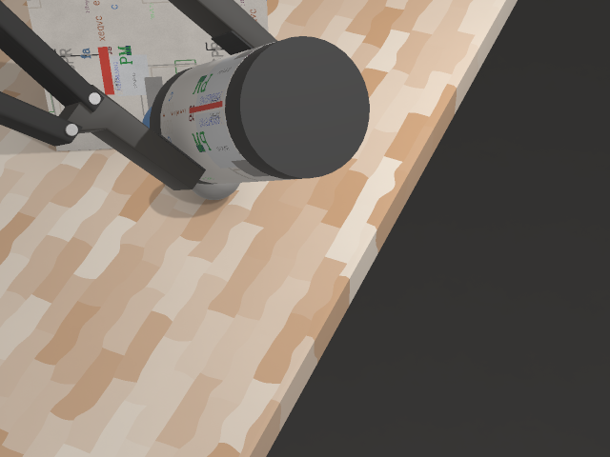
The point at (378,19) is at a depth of 105cm.
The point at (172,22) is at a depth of 87cm.
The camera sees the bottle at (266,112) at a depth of 47cm.
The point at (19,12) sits 107cm from the camera.
